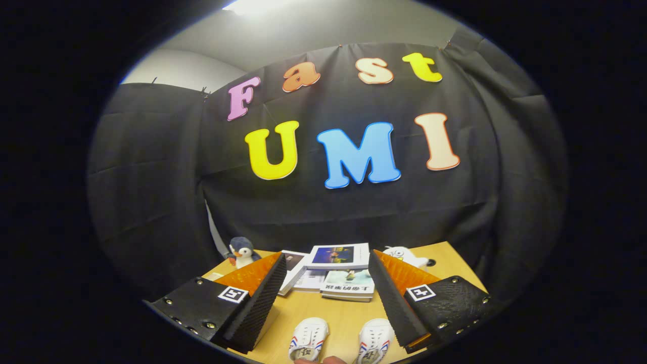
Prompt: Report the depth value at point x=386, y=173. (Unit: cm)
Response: 73.0 cm

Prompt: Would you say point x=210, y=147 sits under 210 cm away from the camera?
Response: Yes

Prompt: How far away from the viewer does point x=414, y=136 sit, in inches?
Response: 26.3 in

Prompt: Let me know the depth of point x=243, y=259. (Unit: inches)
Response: 22.8 in

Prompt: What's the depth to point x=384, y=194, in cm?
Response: 74.1 cm

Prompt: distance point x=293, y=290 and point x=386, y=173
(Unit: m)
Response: 0.696 m

